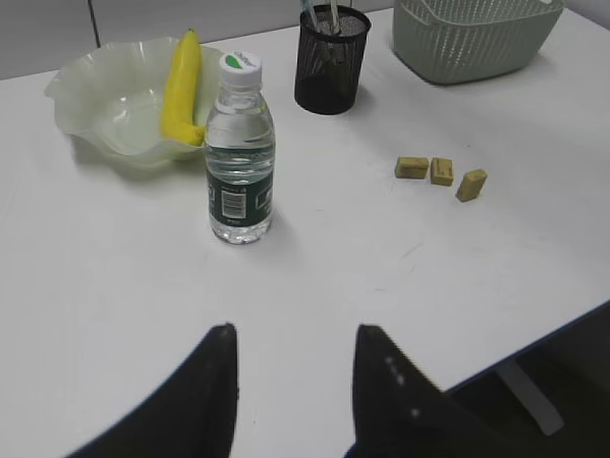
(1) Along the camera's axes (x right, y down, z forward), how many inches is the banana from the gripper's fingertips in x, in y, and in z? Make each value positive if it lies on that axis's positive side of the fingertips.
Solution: (-4.5, -5.7, 16.0)
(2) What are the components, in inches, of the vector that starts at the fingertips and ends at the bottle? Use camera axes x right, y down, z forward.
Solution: (-1.4, -4.1, 10.3)
